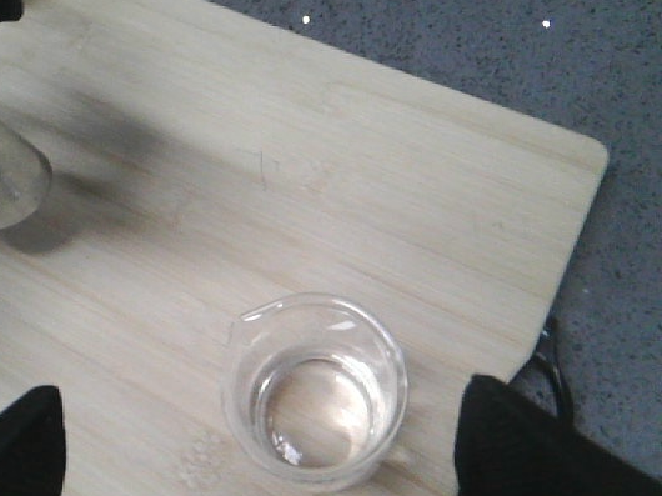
Q1. 30 centimeters forward along the gripper axis — would that still leave it short of the wooden board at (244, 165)? True or false?
A1. false

Q2. sideways + vertical offset from gripper axis to the wooden board
A2. 0.8 centimeters left; 1.7 centimeters up

